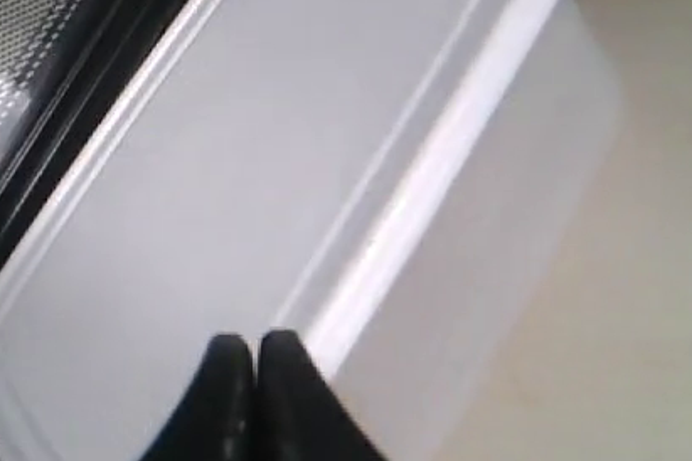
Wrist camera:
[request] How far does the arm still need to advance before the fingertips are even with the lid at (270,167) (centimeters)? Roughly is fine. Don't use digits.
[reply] ten centimetres
